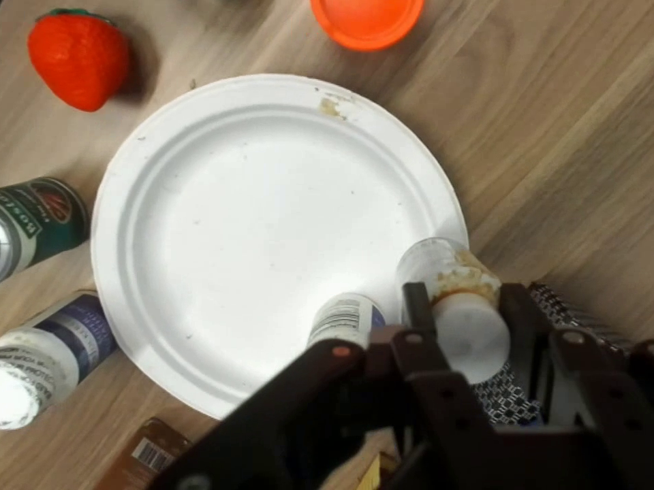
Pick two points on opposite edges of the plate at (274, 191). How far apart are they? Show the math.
True size ≈ 20.8 cm
Edge pixels: (104, 310), (416, 138)
Size in pixels = √((416 − 104)² + (310 − 138)²) = 356 px
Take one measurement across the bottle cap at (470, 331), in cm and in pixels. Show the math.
True size ≈ 2.8 cm
Edge pixels: (451, 294), (493, 374)
Size in pixels = √((493 − 451)² + (374 − 294)²) = 90 px
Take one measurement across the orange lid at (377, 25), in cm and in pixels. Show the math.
True size ≈ 4.1 cm
Edge pixels: (321, 25), (413, 25)
Size in pixels = 413 − 321 = 92 px
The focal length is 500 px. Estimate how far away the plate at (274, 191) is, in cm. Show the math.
Distance from the camera = focal length × true size / size in pixels = 500 × 20.8 / 356 = 29.2 cm
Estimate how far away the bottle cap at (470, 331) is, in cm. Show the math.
Distance from the camera = focal length × true size / size in pixels = 500 × 2.8 / 90 = 15.6 cm
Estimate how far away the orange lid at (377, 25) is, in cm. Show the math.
Distance from the camera = focal length × true size / size in pixels = 500 × 4.1 / 92 = 22.3 cm
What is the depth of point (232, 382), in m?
0.32
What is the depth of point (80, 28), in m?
0.24
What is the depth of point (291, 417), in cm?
9.6
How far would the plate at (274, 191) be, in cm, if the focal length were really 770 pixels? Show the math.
Distance from the camera = focal length × true size / size in pixels = 770 × 20.8 / 356 = 45.0 cm
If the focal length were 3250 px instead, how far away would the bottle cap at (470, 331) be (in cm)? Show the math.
Distance from the camera = focal length × true size / size in pixels = 3250 × 2.8 / 90 = 101.1 cm
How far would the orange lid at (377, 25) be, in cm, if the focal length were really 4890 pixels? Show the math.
Distance from the camera = focal length × true size / size in pixels = 4890 × 4.1 / 92 = 217.9 cm
